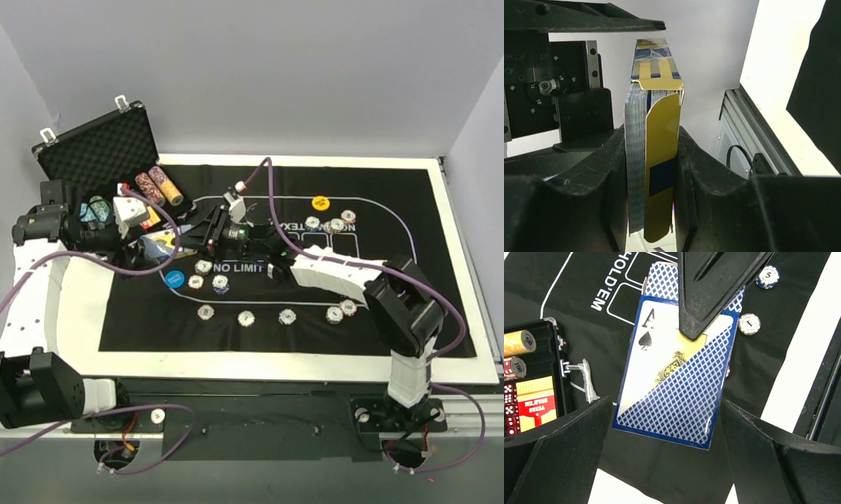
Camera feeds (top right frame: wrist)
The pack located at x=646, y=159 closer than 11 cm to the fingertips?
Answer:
Yes
